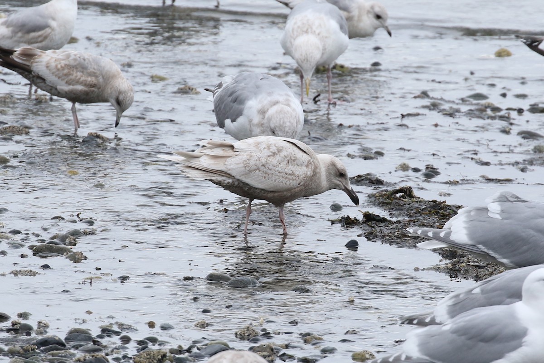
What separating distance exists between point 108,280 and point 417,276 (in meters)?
2.08

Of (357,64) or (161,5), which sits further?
(161,5)

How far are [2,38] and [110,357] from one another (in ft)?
45.4

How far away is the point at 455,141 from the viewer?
688 inches

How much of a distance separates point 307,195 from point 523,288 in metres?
5.57

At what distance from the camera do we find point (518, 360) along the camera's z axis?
6.74 metres

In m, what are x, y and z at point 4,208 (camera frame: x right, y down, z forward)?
(-2.05, 0.21, 12.05)

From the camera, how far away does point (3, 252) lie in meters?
10.3

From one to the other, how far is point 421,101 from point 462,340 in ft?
48.3

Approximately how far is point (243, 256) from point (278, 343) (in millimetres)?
2825

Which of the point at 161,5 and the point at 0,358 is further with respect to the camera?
the point at 161,5

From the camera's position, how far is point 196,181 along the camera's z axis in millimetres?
14578

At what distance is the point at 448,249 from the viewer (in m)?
11.5

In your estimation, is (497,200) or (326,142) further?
(326,142)

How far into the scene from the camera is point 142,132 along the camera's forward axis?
17625 millimetres

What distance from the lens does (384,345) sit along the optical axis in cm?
835

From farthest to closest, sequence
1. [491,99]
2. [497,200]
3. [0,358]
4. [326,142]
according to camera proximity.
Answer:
[491,99] > [326,142] > [497,200] > [0,358]

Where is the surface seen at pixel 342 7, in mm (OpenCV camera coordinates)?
(1252, -3079, 27891)

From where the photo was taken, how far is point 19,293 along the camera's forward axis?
915 cm

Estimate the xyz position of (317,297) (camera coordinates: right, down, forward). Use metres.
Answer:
(0.28, 0.71, 9.63)

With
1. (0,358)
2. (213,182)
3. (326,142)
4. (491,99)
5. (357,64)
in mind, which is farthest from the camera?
(357,64)

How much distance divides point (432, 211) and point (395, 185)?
1.68 meters

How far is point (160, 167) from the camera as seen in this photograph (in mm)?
15141
